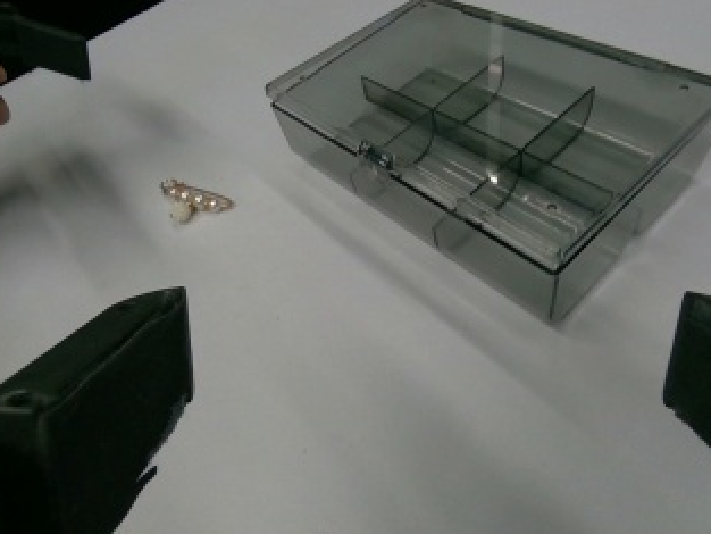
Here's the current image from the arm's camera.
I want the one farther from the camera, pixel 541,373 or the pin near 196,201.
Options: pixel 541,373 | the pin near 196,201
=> the pin near 196,201
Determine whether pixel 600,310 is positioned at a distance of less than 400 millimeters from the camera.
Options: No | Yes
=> Yes
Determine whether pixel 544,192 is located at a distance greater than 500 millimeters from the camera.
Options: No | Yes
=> No
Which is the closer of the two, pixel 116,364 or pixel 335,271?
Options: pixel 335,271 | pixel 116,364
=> pixel 116,364
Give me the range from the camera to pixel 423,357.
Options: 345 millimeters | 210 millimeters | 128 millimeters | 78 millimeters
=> 210 millimeters
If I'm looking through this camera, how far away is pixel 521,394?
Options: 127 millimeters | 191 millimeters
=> 191 millimeters
